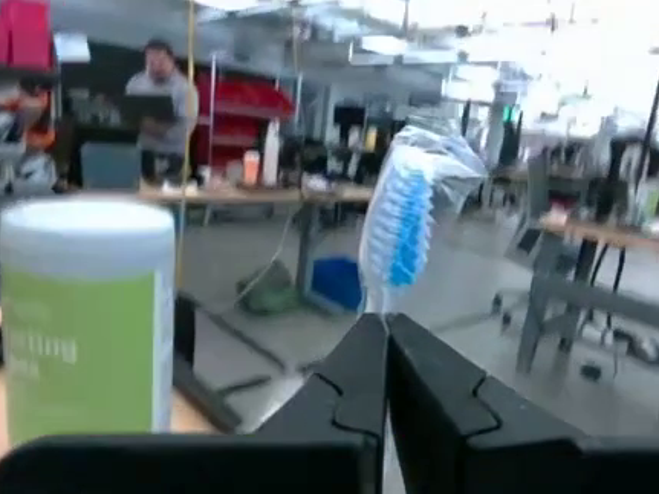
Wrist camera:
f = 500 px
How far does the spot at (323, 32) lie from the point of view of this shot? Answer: Around 5.05 m
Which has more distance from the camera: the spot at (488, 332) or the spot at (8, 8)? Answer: The spot at (488, 332)
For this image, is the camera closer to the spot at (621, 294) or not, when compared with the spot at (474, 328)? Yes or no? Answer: Yes
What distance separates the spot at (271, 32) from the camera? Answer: Around 4.94 m
